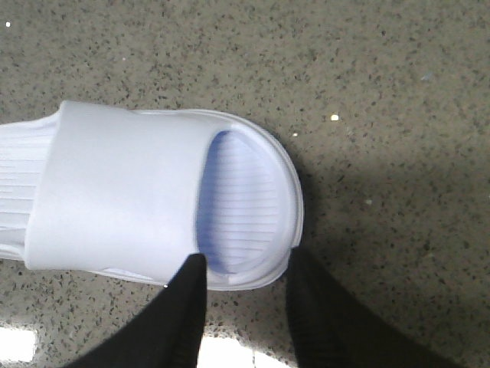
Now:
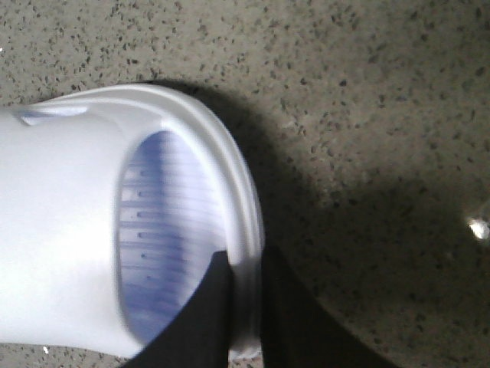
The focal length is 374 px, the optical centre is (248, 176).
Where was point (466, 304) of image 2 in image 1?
[379, 228]
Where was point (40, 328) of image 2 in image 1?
[92, 245]
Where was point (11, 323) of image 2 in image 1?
[66, 242]
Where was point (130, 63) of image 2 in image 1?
[161, 96]
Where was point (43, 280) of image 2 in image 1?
[104, 205]
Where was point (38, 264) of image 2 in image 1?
[102, 194]
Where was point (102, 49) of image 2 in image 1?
[140, 88]
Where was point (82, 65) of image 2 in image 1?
[122, 97]
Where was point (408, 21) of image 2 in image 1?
[336, 77]
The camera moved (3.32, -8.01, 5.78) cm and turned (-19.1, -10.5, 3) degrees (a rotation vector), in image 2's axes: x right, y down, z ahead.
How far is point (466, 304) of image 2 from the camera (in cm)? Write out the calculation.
Same point in image 1: (379, 228)
Lens distortion: small
With the camera's turn undone = (379, 228) rotated by (19.1, 10.5, -3) degrees = (465, 91)
Shift in y = 91 − 304 = -213 px
Pixels from centre = 91 − 176 = -85 px
Depth = (focal length × move down − pixels from centre × move ahead) ÷ shift = (374 × (-8.01) − (-85) × 5.78) ÷ (-213) = (-2995.74 − (-491.3)) ÷ (-213) = -2504.44 ÷ (-213) = 11.8 cm
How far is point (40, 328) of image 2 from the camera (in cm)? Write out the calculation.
Same point in image 1: (92, 245)
Lens distortion: small
With the camera's turn undone = (92, 245) rotated by (19.1, 10.5, -3) degrees = (169, 124)
Shift in y = 124 − 328 = -204 px
Pixels from centre = 124 − 176 = -52 px
Depth = (focal length × move down − pixels from centre × move ahead) ÷ shift = (374 × (-8.01) − (-52) × 5.78) ÷ (-204) = (-2995.74 − (-300.56)) ÷ (-204) = -2695.18 ÷ (-204) = 13.2 cm
